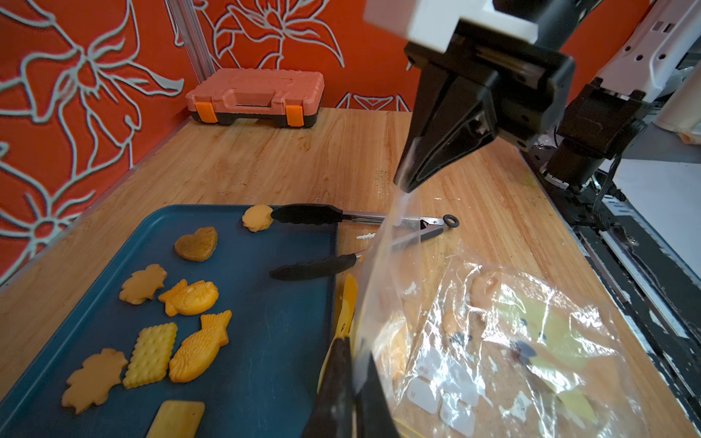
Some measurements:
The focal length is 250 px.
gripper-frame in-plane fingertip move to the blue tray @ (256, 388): 87 mm left, then 142 mm down
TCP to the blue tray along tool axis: 66 mm
